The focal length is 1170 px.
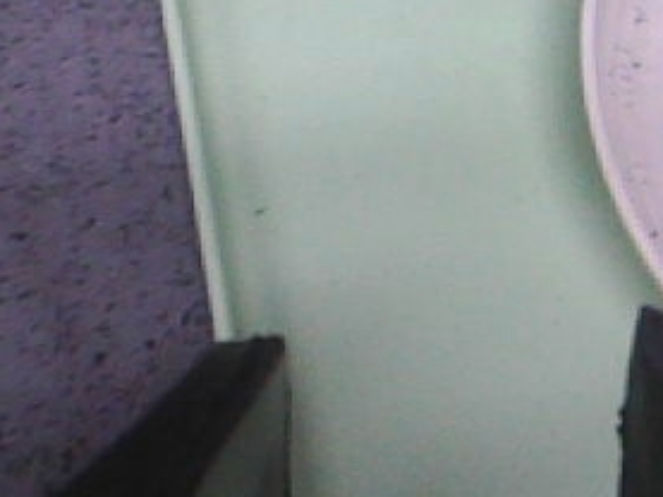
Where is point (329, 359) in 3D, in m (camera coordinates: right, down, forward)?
(0.000, 0.024, 0.264)

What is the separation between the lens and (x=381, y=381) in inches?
10.39

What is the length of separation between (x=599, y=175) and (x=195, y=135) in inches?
3.88

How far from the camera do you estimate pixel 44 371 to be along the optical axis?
258 mm

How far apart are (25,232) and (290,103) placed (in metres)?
0.066

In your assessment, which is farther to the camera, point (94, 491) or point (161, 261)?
point (161, 261)

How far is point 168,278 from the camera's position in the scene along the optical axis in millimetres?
267

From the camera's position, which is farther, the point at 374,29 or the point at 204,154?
the point at 374,29

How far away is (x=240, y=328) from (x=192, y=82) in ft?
0.186

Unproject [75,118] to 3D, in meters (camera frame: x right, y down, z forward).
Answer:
(-0.058, -0.030, 0.275)

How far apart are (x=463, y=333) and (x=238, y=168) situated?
64 millimetres

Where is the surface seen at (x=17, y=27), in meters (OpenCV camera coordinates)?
(-0.073, -0.052, 0.280)

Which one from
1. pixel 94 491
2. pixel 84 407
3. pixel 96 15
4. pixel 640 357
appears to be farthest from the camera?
pixel 96 15

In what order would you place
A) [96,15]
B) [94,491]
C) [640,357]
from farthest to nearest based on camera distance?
[96,15] > [640,357] > [94,491]

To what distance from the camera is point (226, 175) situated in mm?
273

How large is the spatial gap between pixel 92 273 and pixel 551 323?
0.340 ft

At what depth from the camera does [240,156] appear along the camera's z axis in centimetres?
27.5

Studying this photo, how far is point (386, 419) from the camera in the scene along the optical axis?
0.858 feet

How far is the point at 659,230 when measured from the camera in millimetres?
266

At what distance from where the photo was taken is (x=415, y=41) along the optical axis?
28.8cm

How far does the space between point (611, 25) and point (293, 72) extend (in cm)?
7.9

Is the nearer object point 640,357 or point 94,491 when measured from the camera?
point 94,491

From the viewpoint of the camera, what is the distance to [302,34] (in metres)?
0.286
